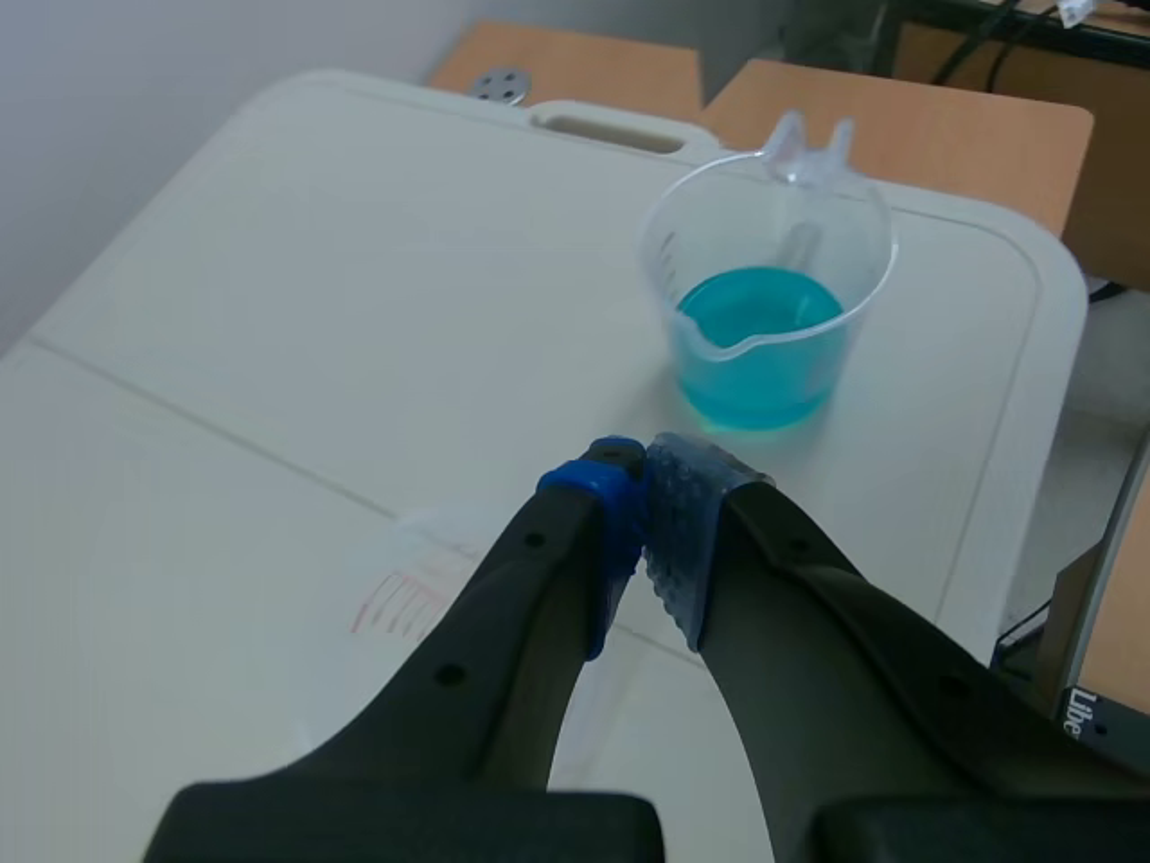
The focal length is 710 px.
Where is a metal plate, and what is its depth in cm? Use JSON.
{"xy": [505, 81], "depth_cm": 87.4}
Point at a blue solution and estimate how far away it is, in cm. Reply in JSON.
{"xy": [773, 385], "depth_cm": 28.9}
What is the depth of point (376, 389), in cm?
37.2
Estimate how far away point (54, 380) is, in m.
0.42
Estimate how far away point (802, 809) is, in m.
0.08
